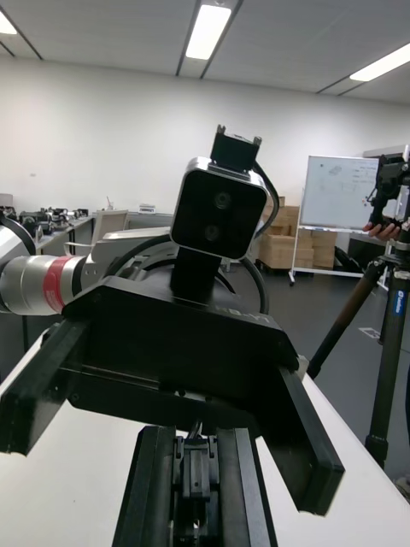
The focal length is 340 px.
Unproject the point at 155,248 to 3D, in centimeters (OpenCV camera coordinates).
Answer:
(-3.7, -2.2, 28.0)

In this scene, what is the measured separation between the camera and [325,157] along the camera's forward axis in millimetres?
4319

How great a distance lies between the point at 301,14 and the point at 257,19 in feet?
1.396

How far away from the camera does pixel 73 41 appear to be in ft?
13.359

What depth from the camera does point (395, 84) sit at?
15.331 feet

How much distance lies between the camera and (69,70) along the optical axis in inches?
183.92

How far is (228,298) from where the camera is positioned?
197 millimetres

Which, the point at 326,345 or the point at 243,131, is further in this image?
the point at 243,131

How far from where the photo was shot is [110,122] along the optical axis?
4.845 metres

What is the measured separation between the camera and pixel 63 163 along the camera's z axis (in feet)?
16.009

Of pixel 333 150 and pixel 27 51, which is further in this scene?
pixel 333 150

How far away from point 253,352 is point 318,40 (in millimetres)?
4515

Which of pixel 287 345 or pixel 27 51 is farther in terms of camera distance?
pixel 27 51

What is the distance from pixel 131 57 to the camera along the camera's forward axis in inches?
172.78

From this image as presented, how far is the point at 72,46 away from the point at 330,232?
4289 mm

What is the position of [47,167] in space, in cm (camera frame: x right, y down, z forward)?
(-222.7, -155.2, 486.2)

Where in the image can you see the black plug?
[196,474]

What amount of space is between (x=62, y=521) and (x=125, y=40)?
15.558 ft
